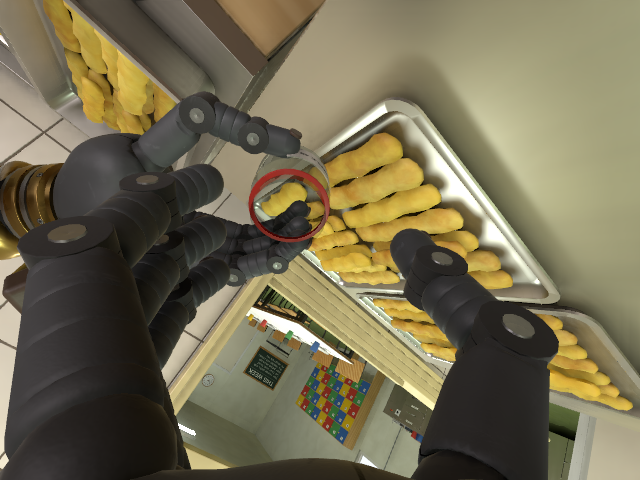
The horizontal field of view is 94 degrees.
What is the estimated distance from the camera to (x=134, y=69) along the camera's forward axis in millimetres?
364

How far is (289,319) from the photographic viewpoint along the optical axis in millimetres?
2697

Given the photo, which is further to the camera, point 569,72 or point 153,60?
point 153,60

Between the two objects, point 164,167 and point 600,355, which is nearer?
point 164,167

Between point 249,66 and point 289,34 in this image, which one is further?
point 289,34

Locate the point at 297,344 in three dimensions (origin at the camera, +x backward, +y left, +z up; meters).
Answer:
(-4.274, 0.322, -1.495)

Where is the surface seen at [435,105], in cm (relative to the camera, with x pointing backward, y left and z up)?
(-26.6, -10.3, 12.0)

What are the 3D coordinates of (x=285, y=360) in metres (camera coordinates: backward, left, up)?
(-8.713, 1.006, -3.514)

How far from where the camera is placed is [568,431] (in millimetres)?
3451

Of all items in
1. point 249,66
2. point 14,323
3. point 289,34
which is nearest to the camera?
point 249,66

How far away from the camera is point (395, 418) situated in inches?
195.49

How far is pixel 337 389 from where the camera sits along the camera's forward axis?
6.623 meters

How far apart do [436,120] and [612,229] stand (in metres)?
0.187

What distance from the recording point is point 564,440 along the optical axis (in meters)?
3.235

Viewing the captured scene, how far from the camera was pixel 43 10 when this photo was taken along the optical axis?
43.7cm

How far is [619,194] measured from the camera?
0.244 m

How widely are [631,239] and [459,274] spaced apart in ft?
0.928

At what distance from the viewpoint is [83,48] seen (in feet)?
1.414

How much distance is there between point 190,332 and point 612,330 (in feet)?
2.835

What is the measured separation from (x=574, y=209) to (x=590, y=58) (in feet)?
0.455

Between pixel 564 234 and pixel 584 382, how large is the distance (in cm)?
32.8

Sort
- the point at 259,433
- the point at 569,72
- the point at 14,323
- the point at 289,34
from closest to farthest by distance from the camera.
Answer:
the point at 569,72, the point at 289,34, the point at 14,323, the point at 259,433

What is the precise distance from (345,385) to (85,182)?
7156 millimetres
